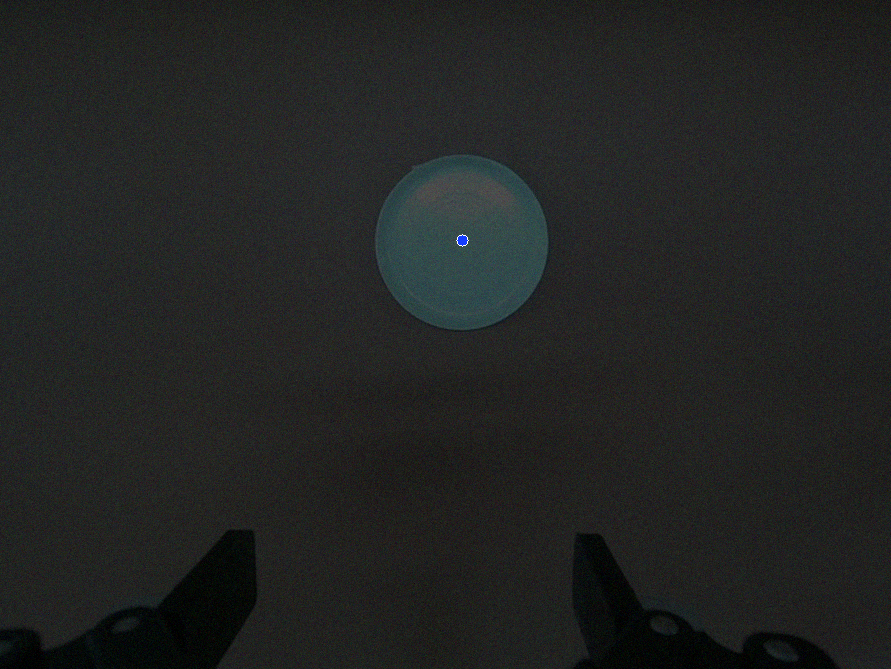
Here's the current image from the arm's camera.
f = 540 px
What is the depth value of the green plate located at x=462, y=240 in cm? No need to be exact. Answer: 59 cm
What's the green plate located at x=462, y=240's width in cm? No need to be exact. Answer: 19 cm
